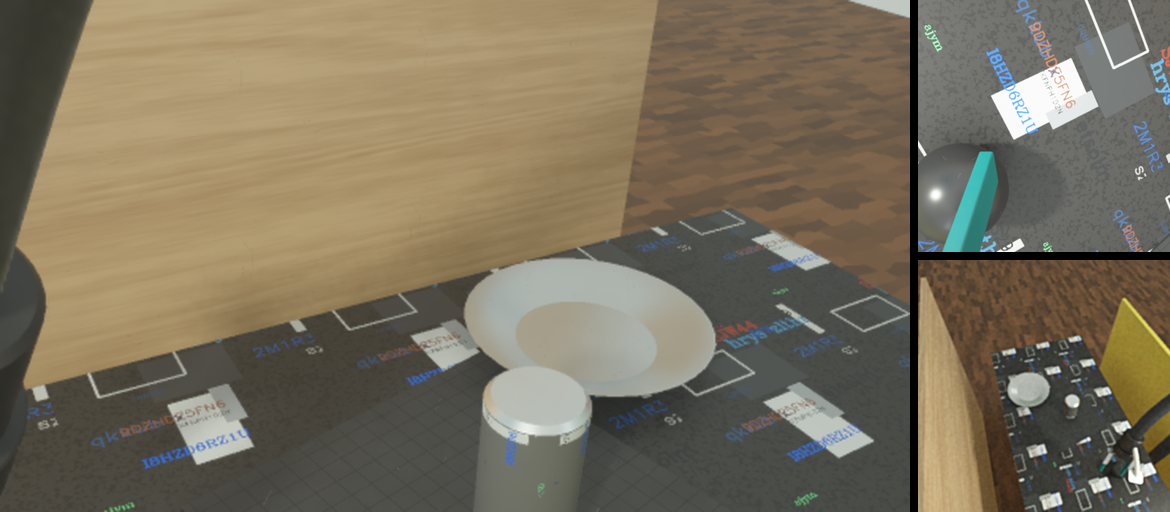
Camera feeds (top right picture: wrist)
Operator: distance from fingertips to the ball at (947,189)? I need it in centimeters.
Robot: 11
